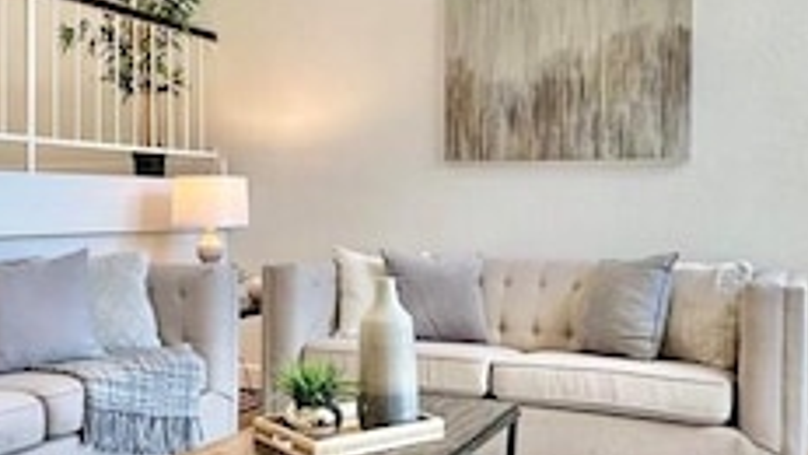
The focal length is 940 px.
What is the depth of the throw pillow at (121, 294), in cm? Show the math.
Edges: (114, 251), (130, 350)
Physical span ≈ 38.0 cm
Span in pixels = √((130 − 114)² + (350 − 251)²) = 100 px
Distance from the camera = focal length × physical span ÷ span in pixels = 940 × 38.0 ÷ 100 = 357.2 cm
